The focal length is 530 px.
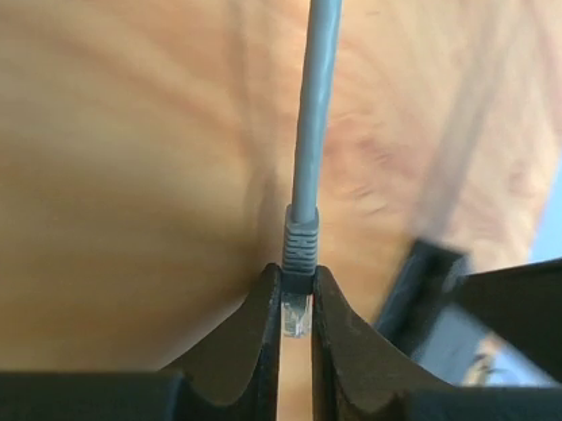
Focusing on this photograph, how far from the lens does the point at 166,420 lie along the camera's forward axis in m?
0.04

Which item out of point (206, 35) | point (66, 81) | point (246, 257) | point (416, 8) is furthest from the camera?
point (416, 8)

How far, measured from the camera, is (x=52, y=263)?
0.317 feet

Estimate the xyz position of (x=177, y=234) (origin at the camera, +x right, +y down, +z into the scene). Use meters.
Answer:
(-0.023, 0.005, 0.120)

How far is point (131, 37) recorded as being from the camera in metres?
0.10

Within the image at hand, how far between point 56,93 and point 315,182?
0.06 meters

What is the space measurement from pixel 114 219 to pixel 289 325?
0.232ft

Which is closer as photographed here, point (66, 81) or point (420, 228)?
point (66, 81)

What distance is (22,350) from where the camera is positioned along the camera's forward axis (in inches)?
3.79

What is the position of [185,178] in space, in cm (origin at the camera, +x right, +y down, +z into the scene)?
(-2.1, -0.7, 11.7)

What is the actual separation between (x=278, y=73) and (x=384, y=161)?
74mm

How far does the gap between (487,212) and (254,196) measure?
9.16 inches

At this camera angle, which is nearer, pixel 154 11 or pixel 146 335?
pixel 154 11

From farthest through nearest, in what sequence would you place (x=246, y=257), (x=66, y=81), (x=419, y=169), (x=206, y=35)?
(x=419, y=169) > (x=246, y=257) > (x=206, y=35) > (x=66, y=81)

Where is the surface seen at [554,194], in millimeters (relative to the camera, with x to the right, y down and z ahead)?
(291, -17, 548)

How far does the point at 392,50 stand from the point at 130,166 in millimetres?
108

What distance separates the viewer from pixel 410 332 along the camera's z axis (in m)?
0.21

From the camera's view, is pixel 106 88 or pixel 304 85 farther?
pixel 304 85

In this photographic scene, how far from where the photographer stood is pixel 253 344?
0.09 metres

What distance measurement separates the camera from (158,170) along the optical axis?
0.362 feet

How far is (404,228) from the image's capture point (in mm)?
225

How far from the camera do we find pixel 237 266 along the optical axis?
14.0 cm
